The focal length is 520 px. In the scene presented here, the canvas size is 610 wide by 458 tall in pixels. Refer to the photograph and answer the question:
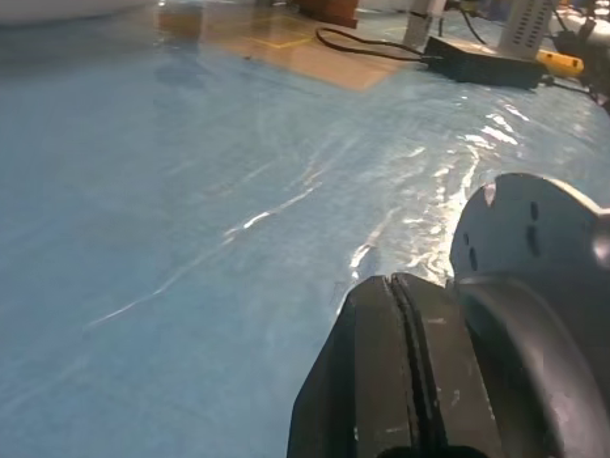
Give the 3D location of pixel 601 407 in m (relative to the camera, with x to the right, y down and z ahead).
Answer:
(0.044, 0.027, 0.073)

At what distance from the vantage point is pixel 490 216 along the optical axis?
11.4 cm

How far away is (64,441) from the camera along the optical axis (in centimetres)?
15.5

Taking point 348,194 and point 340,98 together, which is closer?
point 348,194

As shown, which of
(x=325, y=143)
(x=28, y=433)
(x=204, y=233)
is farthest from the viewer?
(x=325, y=143)

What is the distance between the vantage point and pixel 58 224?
25.9 cm

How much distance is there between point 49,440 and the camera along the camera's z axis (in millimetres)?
155

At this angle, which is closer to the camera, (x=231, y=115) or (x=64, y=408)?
(x=64, y=408)

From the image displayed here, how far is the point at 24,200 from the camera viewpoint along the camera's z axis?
27.4 centimetres

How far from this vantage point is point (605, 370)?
0.243 feet

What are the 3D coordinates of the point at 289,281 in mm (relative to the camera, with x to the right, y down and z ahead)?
(-7, 26, 249)

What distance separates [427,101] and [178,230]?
0.430 meters

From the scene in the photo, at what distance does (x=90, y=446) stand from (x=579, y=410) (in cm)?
13.9

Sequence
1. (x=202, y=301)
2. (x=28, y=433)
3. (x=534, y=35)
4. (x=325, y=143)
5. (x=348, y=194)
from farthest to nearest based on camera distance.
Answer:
(x=534, y=35), (x=325, y=143), (x=348, y=194), (x=202, y=301), (x=28, y=433)

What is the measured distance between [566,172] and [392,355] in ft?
1.565

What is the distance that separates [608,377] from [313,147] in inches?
13.74

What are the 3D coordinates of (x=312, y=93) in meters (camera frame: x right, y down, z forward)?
(0.008, -0.143, 0.548)

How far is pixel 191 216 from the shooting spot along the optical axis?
0.287 m

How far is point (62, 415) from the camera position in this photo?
0.163m

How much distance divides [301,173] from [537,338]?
29.0 cm

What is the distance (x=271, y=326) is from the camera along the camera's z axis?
0.716ft
